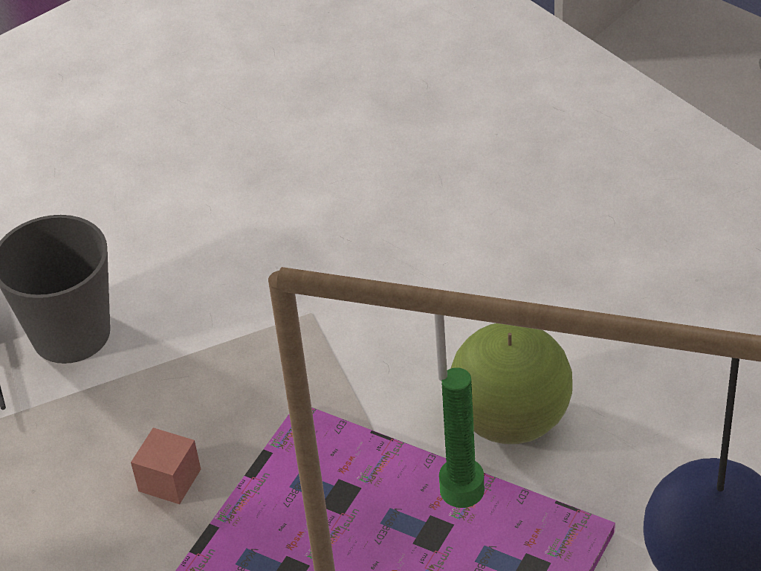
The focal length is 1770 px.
When the block at (x=166, y=465) and the bolt at (x=459, y=443) are compared by camera distance, the farther is the block.
As the crow flies, the bolt at (x=459, y=443) to the cup at (x=55, y=268) is 66 centimeters.
Point (x=19, y=189) has a depth from the camera of 143 centimeters.
The camera sees the cup at (x=55, y=268) at a depth of 131 centimeters.
The vector from point (x=413, y=543) to the block at (x=166, y=465) has a length of 17 centimeters.
Point (x=354, y=378) appears at a camera distance of 127 centimeters.
